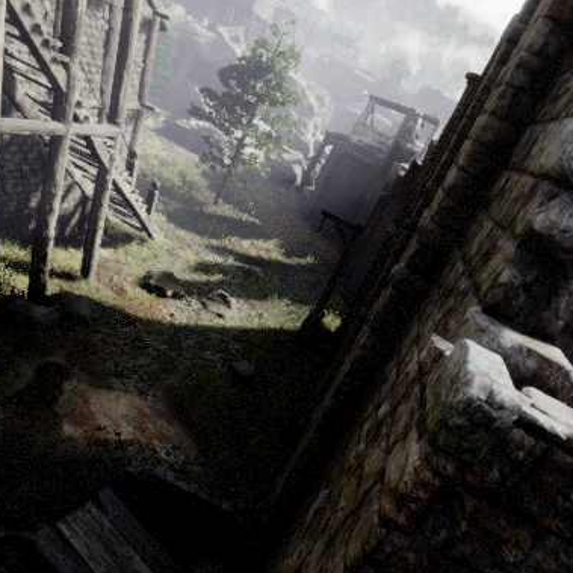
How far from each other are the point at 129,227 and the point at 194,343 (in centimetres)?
754

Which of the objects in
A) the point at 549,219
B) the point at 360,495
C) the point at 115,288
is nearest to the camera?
the point at 360,495

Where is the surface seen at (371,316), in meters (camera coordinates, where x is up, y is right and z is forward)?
(-0.54, 1.36, 7.79)

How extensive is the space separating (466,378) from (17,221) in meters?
16.3

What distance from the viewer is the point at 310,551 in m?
2.88

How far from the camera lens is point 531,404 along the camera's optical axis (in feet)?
8.83

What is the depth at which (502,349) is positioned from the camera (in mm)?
3150

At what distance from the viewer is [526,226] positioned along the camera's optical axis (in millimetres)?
3587

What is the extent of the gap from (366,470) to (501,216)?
9.68 ft

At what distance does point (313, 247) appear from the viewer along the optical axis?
93.6ft

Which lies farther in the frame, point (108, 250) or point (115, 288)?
point (108, 250)

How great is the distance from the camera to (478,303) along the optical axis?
374 centimetres

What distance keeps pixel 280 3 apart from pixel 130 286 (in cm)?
5235

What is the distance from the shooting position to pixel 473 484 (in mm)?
1739

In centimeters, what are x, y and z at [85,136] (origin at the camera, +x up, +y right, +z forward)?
(374, -523, 1342)

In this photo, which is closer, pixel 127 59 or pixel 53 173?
pixel 53 173

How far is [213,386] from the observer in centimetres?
1373

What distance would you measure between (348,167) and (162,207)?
516 inches

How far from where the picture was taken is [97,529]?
7.78 metres

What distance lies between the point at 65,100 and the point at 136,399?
7.18 metres

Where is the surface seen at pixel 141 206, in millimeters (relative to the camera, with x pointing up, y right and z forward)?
(2589, -4992, 17332)

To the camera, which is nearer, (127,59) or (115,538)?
(115,538)

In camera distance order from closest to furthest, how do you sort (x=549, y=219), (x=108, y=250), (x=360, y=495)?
(x=360, y=495) → (x=549, y=219) → (x=108, y=250)
